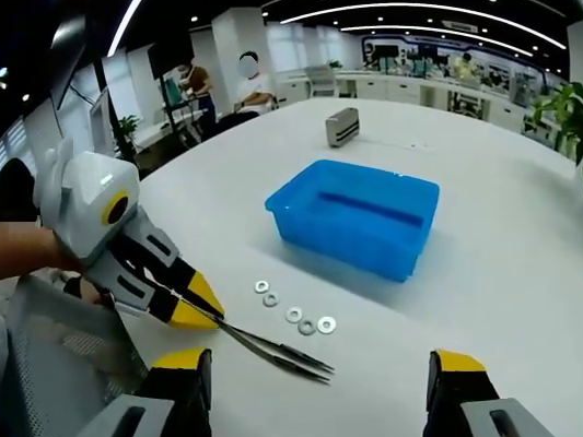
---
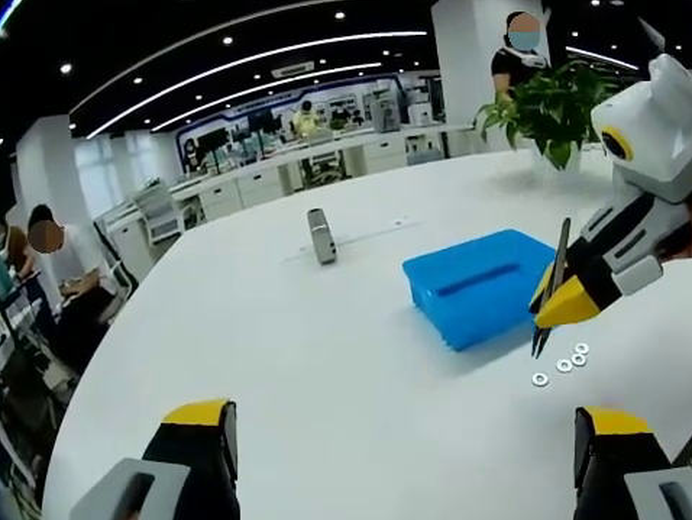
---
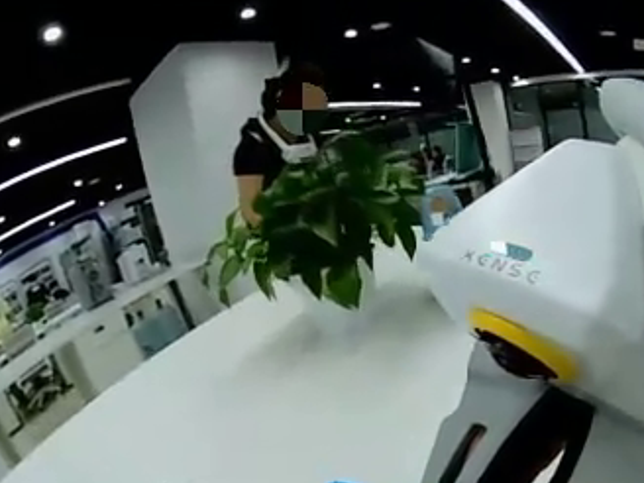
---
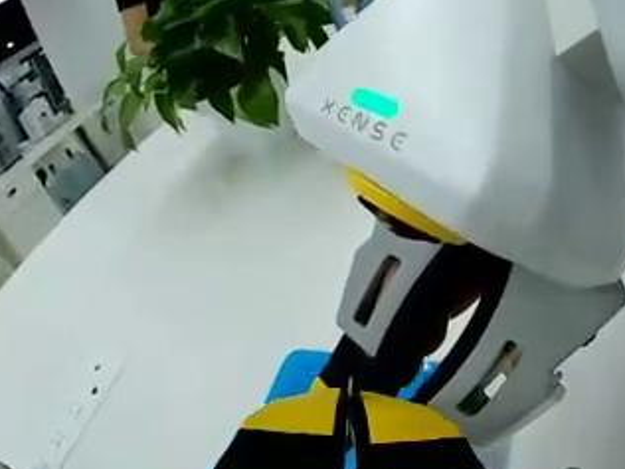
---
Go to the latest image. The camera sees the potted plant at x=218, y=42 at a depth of 46.9cm.
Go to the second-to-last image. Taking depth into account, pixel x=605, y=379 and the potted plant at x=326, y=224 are 54.3cm apart.
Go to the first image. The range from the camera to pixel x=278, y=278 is 23.7cm.
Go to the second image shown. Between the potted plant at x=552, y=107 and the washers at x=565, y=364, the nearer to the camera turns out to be the washers.
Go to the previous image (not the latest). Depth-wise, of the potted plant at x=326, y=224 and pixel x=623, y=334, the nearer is pixel x=623, y=334.
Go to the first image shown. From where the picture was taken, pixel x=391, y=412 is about 11.1cm away.
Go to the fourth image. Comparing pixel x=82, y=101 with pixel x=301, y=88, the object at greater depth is pixel x=82, y=101.
